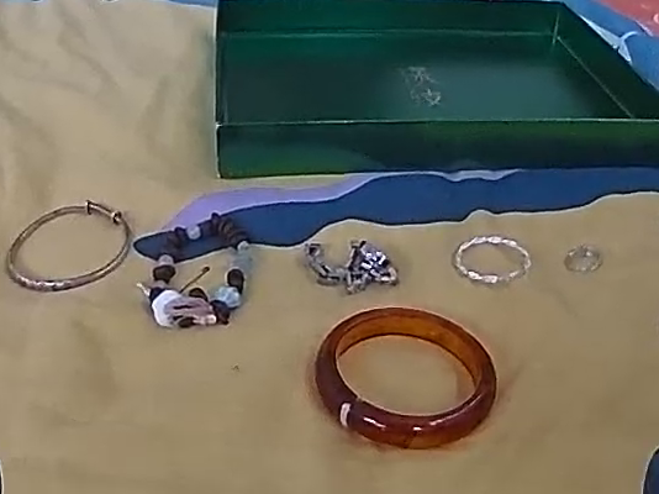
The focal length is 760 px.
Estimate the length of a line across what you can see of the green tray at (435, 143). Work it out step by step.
Real size ~ 31.4 cm
Edge pixels: (215, 89), (641, 77)
Size in pixels = sqrt((641 - 215)**2 + (89 - 77)**2) = 426 px
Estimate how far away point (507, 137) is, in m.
0.45
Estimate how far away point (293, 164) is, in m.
0.44
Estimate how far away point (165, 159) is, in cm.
45.8
